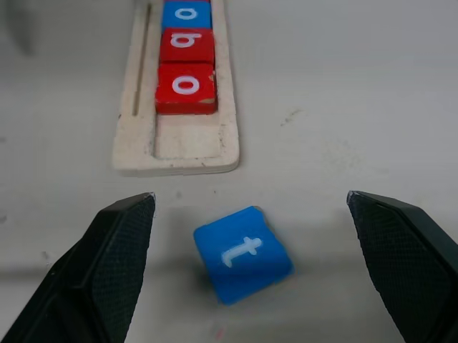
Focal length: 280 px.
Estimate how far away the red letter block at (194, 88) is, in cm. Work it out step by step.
Actual span ≈ 3.1 cm
Endpoints: (157, 88), (215, 88)
Span in the image = 215 − 157 = 58 px
Distance from the camera = focal length × actual span / span in the image = 280 × 3.1 / 58 = 15.0 cm
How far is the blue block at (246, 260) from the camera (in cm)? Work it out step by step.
Actual span ≈ 3.1 cm
Endpoints: (225, 217), (260, 289)
Span in the image = √((260 − 225)² + (289 − 217)²) = 80 px
Distance from the camera = focal length × actual span / span in the image = 280 × 3.1 / 80 = 10.8 cm
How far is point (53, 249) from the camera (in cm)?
11.2
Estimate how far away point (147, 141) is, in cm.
13.9
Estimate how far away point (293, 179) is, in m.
0.13
